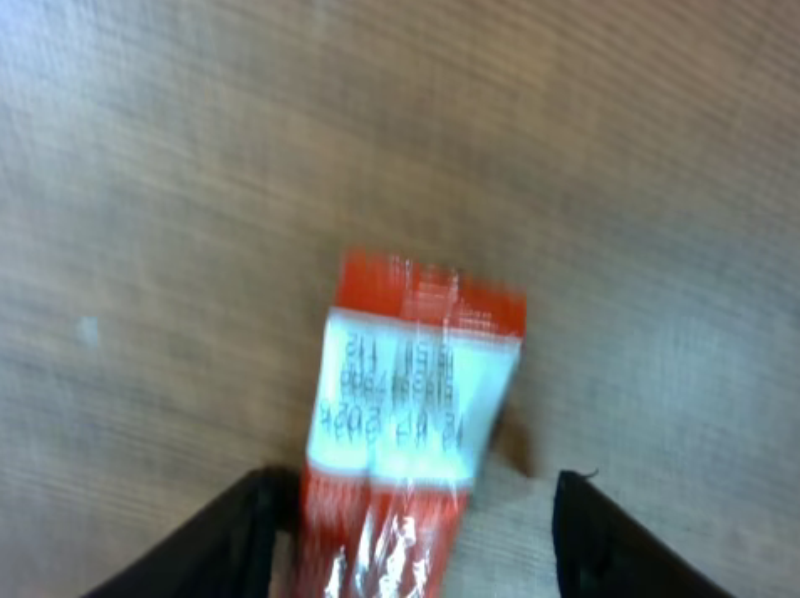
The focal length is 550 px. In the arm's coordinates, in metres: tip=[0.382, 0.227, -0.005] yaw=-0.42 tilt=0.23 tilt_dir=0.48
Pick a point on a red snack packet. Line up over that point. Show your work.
Red snack packet: at (425, 330)
Going straight down, the gripper lands at: (412, 494)
Gap right in the picture ≈ 0.000 m
Gap up in the picture ≈ 0.033 m
Picture right, in the arm's axes = (cos(yaw), sin(yaw)) = (cos(-0.42), sin(-0.42)) = (0.913, -0.408)
Picture up, in the arm's axes = (-sin(yaw), cos(yaw)) = (0.408, 0.913)
Move = gap right × picture right + gap up × picture up = 0.000 × (0.913, -0.408) + 0.033 × (0.408, 0.913) = (0.013, 0.030) m
Target = tip + move = (0.382, 0.227) + (0.013, 0.030) = (0.395, 0.257) m
Length of the move = √(0.013² + 0.030²) = 0.033 m
Lined up before the move (within 0.02 m)? 0.033 ≥ 0.02, so no
